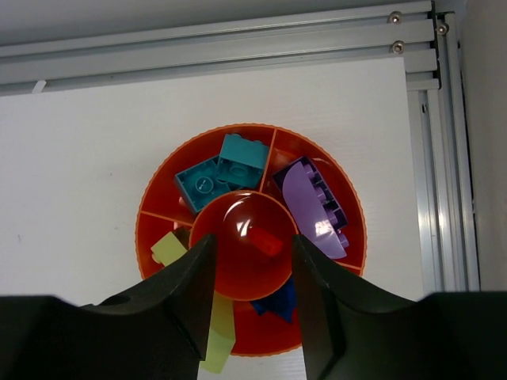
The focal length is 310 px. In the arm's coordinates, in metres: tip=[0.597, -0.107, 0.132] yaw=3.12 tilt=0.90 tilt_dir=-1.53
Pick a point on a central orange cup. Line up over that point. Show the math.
Central orange cup: at (250, 275)
Where the gripper would land: (259, 232)
Offset right in the image ≈ -0.005 m
Offset up in the image ≈ -0.025 m
Image right, in the arm's axes = (cos(yaw), sin(yaw)) = (cos(3.12), sin(3.12)) = (-1.000, 0.022)
Image up, in the arm's axes = (-sin(yaw), cos(yaw)) = (-0.022, -1.000)
Move = offset right × image right + offset up × image up = -0.005 × (-1.000, 0.022) + (-0.025) × (-0.022, -1.000) = (0.006, 0.025) m
Target = tip + move = (0.597, -0.107) + (0.006, 0.025) = (0.603, -0.082) m
Distance to move = √(0.006² + 0.025²) = 0.026 m
Lined up before the move (within 0.02 m)? 0.026 ≥ 0.02, so no
